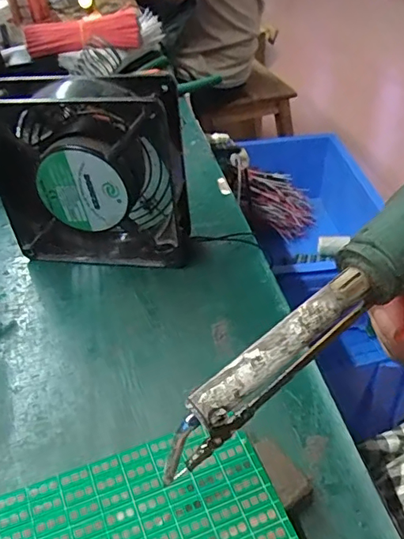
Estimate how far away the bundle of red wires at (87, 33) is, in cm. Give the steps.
Edge pixels: (25, 43), (140, 27)
Physical size ≈ 14.8 cm
Size in the image = √((140 − 25)² + (43 − 27)²) = 116 px
Focal length ≈ 490 px
Depth = focal length × physical size ÷ size in the image = 490 × 14.8 ÷ 116 = 62.5 cm
